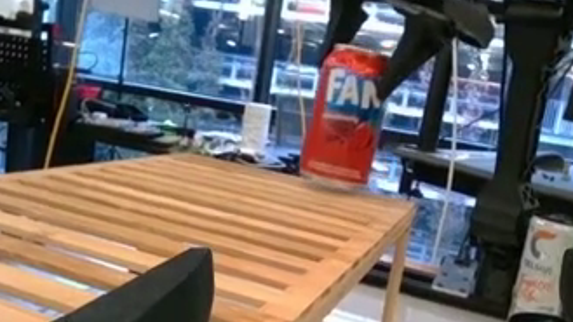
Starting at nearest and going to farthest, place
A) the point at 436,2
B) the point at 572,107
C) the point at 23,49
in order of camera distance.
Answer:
the point at 436,2
the point at 572,107
the point at 23,49

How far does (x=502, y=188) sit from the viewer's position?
69.9cm

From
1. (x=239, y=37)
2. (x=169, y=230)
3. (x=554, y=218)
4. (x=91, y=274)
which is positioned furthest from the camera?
(x=239, y=37)

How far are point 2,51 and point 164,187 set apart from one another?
2.463 meters

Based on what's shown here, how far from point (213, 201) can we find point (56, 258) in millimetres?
161

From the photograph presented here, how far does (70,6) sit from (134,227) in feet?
12.561

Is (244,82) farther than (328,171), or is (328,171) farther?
(244,82)

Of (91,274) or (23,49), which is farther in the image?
(23,49)

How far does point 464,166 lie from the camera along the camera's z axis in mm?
1146

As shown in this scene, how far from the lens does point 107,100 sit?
124.61 inches

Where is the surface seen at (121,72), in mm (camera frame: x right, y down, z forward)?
(-1057, -571, 3742)

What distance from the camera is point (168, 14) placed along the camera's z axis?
11.892 ft

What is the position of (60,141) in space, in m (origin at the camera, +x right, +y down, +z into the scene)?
(-0.999, -0.084, 2.590)

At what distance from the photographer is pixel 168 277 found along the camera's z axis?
0.092 m

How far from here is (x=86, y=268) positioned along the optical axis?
0.251 meters

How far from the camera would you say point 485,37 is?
47.4 centimetres

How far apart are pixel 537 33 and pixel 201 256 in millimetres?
649

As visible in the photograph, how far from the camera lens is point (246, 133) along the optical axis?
2.434 metres

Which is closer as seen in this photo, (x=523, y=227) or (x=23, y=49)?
(x=523, y=227)

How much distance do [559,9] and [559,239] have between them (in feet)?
0.866

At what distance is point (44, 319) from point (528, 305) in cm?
58.0

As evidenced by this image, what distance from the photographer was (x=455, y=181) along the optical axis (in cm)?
115.7

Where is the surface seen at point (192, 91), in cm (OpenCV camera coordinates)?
(-58.3, -43.6, 362.1)
